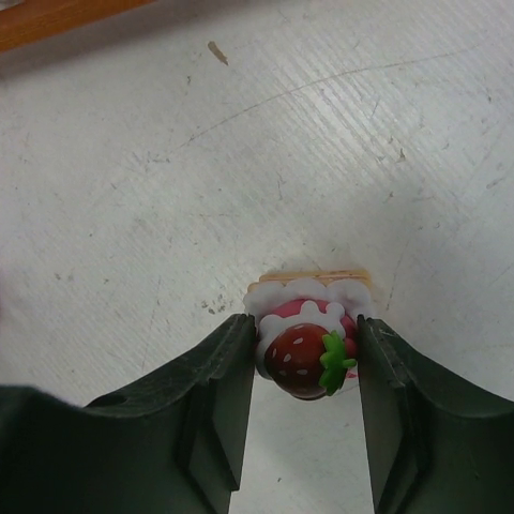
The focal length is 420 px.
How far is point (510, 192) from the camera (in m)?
0.170
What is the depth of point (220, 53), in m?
0.182
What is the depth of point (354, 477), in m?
0.195
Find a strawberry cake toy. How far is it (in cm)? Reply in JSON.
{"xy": [306, 313], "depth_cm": 13.9}
